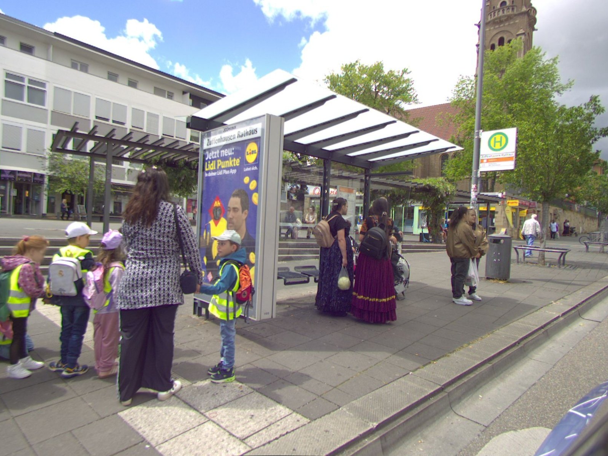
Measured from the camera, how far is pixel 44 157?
86.5ft

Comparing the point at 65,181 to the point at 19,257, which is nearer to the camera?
the point at 19,257

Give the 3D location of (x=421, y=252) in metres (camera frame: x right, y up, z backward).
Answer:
(4.29, -0.88, -14.20)

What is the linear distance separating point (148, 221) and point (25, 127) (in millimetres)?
30197

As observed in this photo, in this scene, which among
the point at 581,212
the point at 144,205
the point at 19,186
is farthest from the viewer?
the point at 581,212

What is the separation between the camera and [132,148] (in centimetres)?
1116

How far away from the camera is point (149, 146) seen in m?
10.2

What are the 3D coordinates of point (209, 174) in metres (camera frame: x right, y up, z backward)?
(-1.15, 0.63, -4.55)

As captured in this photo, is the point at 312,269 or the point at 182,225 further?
the point at 312,269

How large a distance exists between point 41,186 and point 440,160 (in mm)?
51178

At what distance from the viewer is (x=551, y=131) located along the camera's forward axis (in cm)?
1200

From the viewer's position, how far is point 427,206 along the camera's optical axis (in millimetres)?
18936

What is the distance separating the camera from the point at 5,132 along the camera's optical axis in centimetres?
2446

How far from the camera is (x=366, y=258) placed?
4.95m

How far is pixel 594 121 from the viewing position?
12.2 metres

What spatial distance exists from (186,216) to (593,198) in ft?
81.1

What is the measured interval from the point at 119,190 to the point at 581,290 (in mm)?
31446

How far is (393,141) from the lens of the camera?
628 centimetres

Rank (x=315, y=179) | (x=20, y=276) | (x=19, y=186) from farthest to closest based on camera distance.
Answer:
(x=19, y=186) > (x=315, y=179) > (x=20, y=276)

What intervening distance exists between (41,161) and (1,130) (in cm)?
297

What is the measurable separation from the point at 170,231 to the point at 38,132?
30.4 m

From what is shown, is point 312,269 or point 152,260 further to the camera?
point 312,269

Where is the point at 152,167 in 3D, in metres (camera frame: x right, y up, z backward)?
(-1.06, 0.41, -2.58)
